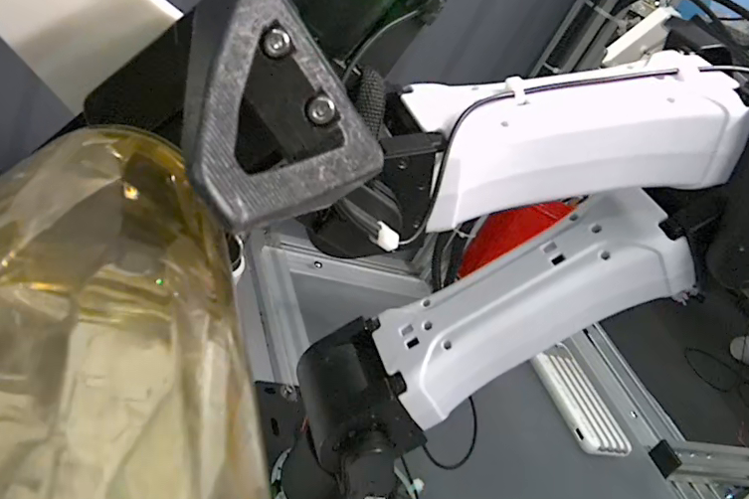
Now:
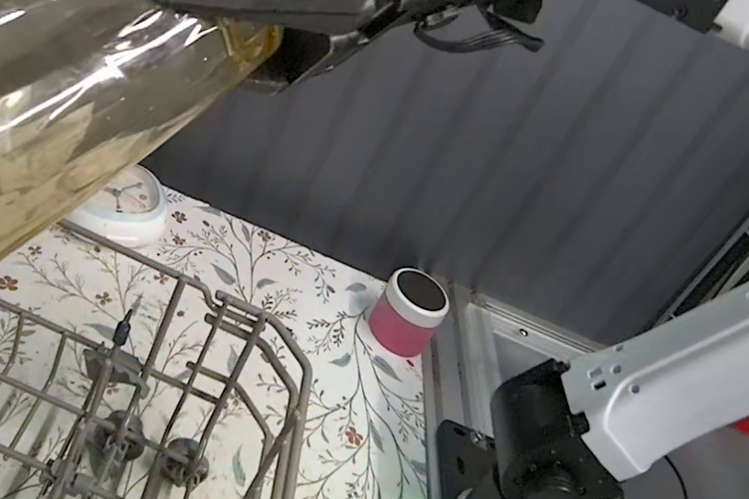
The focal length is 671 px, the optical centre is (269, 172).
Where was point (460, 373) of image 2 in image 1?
[263, 323]
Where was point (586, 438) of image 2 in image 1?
[402, 398]
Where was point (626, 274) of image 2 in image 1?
hidden
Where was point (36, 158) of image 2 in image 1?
moved
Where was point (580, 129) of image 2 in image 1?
hidden
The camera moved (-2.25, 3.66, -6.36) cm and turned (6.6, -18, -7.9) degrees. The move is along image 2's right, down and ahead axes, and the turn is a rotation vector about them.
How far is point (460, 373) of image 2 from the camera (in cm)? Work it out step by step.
Same point in image 1: (263, 323)
Lens distortion: small, but non-square pixels can throw off triangulation
Depth ~ 67.7 cm
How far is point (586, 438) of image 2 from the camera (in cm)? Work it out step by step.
Same point in image 1: (402, 398)
Lens distortion: small, but non-square pixels can throw off triangulation
Depth ~ 43.0 cm
